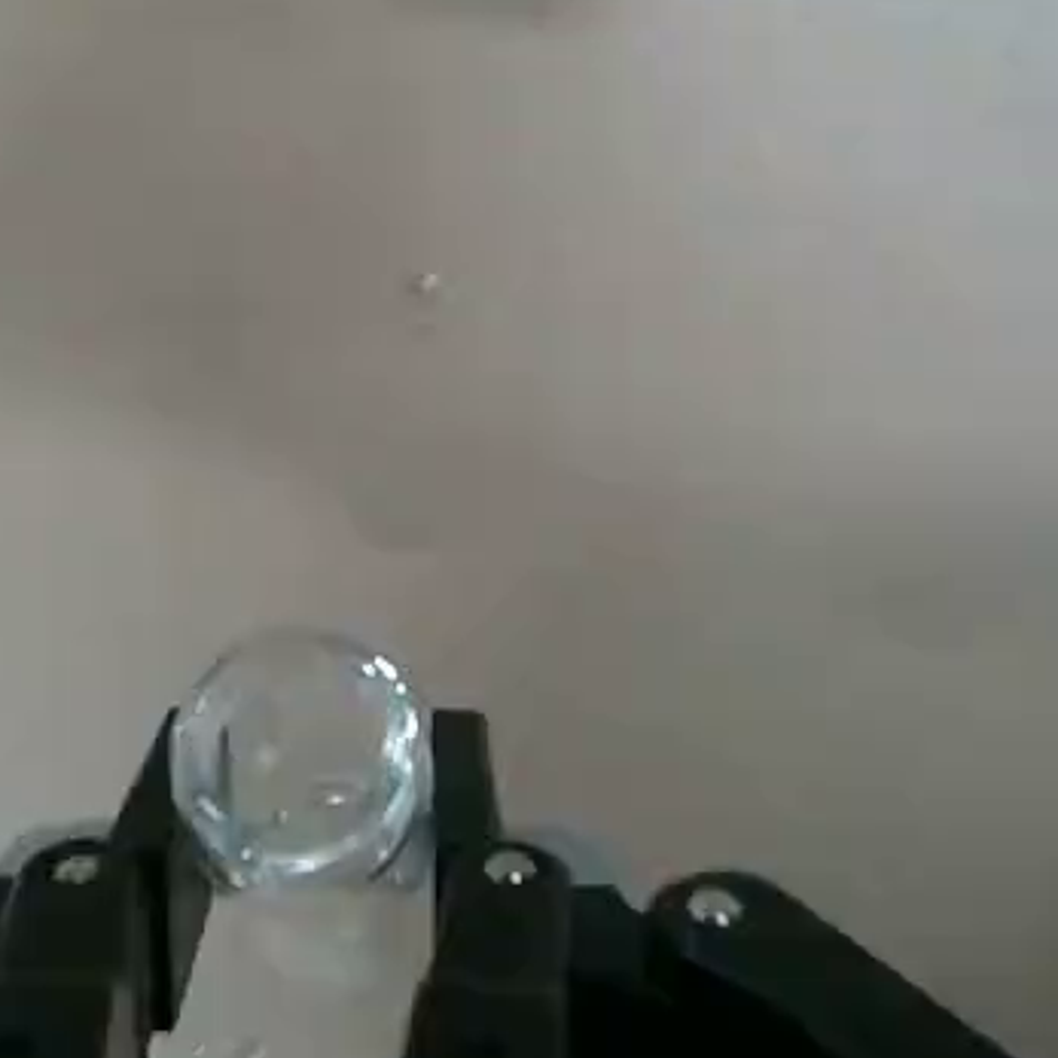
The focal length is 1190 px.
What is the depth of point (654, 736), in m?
0.294
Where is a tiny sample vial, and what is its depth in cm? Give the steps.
Position in the image: (303, 736)
Opposite edges: (172, 760), (428, 760)
Apparent size = 428 - 172 = 256 px
Actual size ≈ 2.9 cm
Depth = focal length * actual size / apparent size = 1190 * 2.9 / 256 = 13.5 cm
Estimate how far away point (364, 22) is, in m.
0.350
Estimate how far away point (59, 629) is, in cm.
31.9
